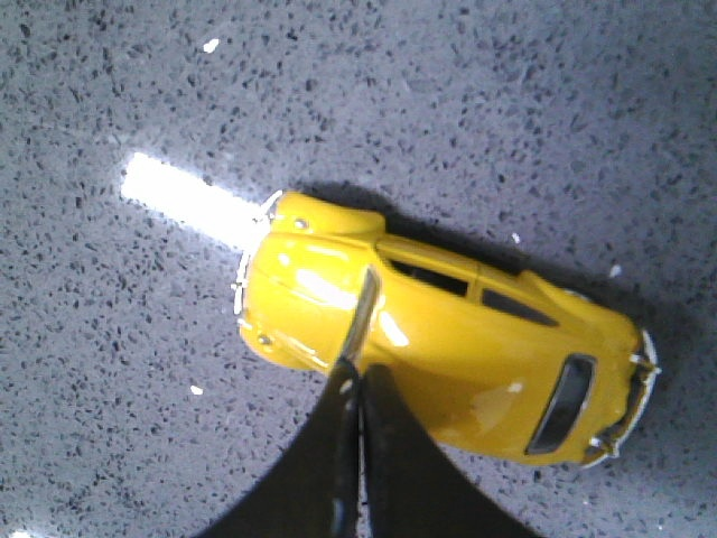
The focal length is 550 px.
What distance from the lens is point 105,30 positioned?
168 millimetres

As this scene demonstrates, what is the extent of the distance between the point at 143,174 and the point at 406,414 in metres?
0.12

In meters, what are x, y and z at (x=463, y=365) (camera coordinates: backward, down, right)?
(-0.122, 0.024, 0.022)

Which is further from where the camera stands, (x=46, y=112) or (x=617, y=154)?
(x=46, y=112)

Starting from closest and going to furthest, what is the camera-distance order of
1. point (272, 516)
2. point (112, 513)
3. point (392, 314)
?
1. point (272, 516)
2. point (392, 314)
3. point (112, 513)

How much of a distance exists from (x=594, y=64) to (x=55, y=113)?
0.528ft

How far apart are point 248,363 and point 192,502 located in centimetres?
5.5

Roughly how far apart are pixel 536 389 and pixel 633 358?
3.0 cm

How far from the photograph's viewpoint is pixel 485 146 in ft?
0.50

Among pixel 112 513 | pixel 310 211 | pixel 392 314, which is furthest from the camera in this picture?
pixel 112 513

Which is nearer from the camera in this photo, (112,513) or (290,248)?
(290,248)

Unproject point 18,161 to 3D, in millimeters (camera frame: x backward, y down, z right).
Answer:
(-181, -31, -112)

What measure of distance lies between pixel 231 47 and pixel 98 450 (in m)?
0.14

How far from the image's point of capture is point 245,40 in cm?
16.1

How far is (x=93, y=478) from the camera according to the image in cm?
19.4

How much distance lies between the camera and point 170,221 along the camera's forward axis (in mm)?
174

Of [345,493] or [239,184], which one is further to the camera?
[239,184]

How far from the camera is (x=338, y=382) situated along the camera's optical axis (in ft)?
0.35

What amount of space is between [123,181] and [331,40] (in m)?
0.08

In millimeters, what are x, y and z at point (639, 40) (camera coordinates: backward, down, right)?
(-141, -55, 70)

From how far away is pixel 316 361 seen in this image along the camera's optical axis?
0.14 m

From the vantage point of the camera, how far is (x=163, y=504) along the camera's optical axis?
19.0cm

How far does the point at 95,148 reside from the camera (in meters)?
0.17
